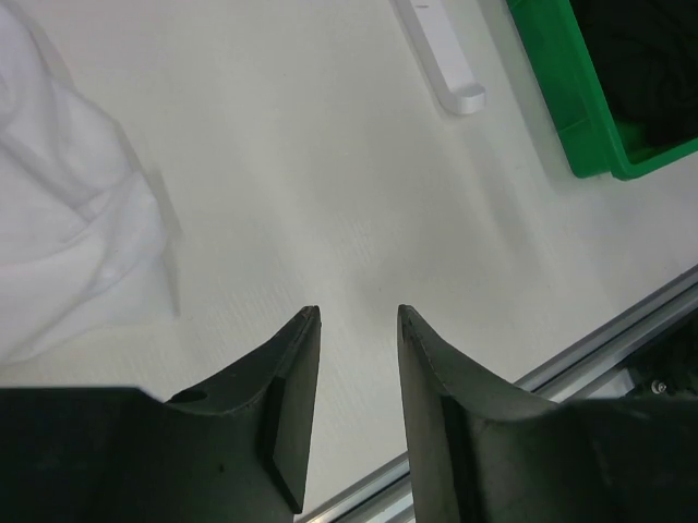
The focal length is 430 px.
Is the white fabric at (81, 223)'s pixel x-coordinate less than half the image width? -> Yes.
After exchanging the two side halves of this picture, would the right half contain the part of the white fabric at (81, 223)? -> Yes.
